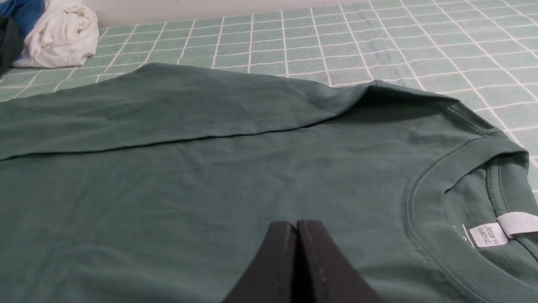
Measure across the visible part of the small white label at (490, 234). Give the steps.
Real size ~ 2.2 cm
Endpoints: (473, 239), (503, 232)
Apparent size = sqrt((503 - 473)**2 + (239 - 232)**2) = 31 px
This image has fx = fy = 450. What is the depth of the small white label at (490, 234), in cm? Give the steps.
Depth = focal length * real size / apparent size = 450 * 2.2 / 31 = 31.9 cm
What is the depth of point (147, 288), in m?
0.30
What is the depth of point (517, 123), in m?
0.42
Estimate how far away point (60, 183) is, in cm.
40.6
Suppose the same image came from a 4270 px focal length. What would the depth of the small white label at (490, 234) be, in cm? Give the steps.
Depth = focal length * real size / apparent size = 4270 * 2.2 / 31 = 303.0 cm
